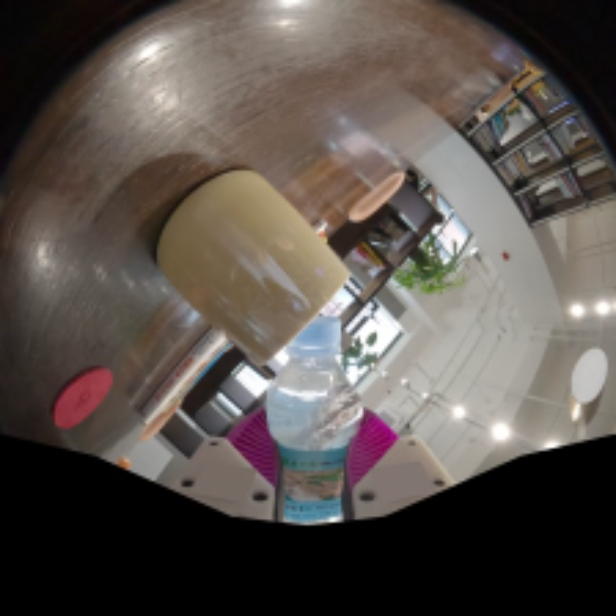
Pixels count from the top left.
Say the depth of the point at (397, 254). Approximately 187.1 cm.
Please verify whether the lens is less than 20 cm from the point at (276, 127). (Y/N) Y.
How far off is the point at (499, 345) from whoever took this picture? Approximately 361.4 cm.
